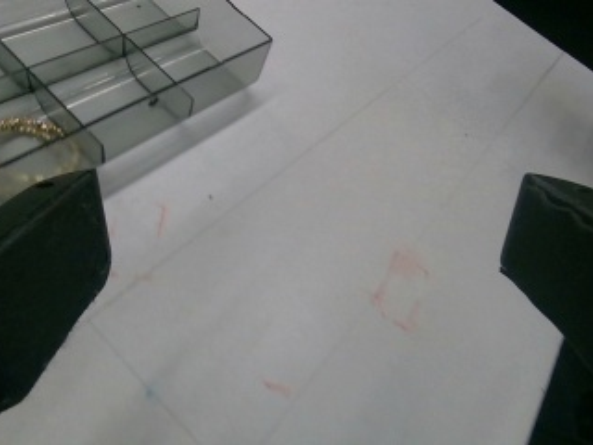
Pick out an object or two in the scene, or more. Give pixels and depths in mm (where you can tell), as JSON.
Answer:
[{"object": "box", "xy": [191, 88], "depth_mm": 213}, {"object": "bracelet", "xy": [4, 145]}]

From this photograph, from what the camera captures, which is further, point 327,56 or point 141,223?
point 327,56

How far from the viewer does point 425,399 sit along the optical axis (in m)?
0.21

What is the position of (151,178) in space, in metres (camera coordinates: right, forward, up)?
(-0.080, 0.218, 0.024)

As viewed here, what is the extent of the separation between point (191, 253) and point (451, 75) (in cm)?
30.3

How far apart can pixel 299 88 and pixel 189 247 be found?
155 mm

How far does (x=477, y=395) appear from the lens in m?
0.22

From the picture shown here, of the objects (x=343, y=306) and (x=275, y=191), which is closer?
(x=343, y=306)

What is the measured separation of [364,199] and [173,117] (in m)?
0.13

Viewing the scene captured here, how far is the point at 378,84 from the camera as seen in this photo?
0.33 m

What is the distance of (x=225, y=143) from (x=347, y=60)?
148mm

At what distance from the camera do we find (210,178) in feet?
0.76

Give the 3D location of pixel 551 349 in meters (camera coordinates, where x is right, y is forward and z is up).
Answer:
(0.159, 0.257, -0.079)

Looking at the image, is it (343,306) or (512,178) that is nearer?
(343,306)

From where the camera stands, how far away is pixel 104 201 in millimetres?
202

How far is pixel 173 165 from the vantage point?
0.23 meters

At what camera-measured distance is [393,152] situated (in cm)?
29.5

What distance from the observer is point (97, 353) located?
0.17m
